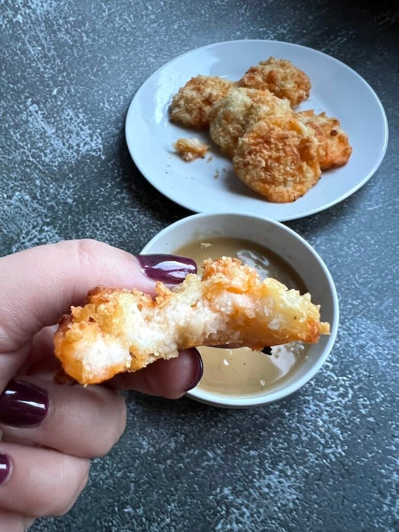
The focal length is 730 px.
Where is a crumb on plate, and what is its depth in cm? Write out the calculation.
Pixel: (190, 148)
Opposite edges: (171, 146), (206, 151)
Apparent size = √((206 - 171)² + (151 - 146)²) = 35 px
Real size ≈ 2.4 cm
Depth = focal length × real size / apparent size = 730 × 2.4 / 35 = 50.1 cm
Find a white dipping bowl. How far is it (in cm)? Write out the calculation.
Pixel: (287, 252)
Opposite edges: (223, 214), (310, 377)
Apparent size = √((310 - 223)² + (377 - 214)²) = 185 px
Real size ≈ 10.6 cm
Depth = focal length × real size / apparent size = 730 × 10.6 / 185 = 41.8 cm
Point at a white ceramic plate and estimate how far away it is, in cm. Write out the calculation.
Pixel: (219, 172)
Opposite edges: (127, 136), (387, 125)
Apparent size = √((387 - 127)² + (136 - 125)²) = 260 px
Real size ≈ 17.8 cm
Depth = focal length × real size / apparent size = 730 × 17.8 / 260 = 50.0 cm
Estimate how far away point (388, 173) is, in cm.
49.2
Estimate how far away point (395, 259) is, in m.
0.456
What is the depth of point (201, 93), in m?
0.515
